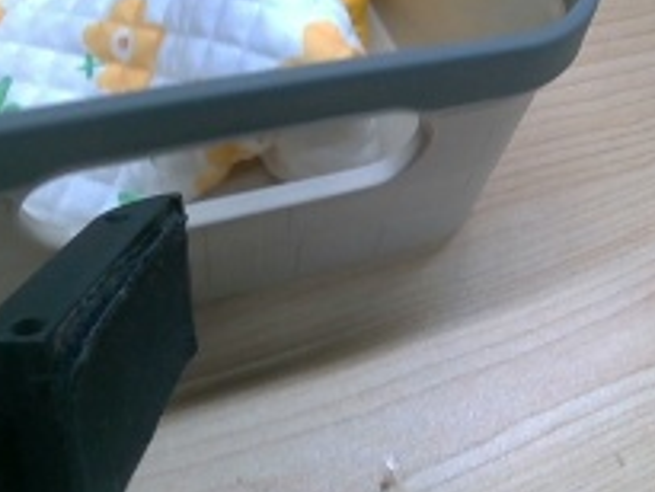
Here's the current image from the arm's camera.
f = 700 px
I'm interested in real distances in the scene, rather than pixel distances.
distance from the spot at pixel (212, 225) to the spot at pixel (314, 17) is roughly 2.1 inches
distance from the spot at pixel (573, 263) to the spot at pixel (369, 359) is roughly 3.0 inches
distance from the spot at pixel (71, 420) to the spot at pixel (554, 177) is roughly 8.1 inches
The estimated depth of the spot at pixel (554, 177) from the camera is 9.5 inches.
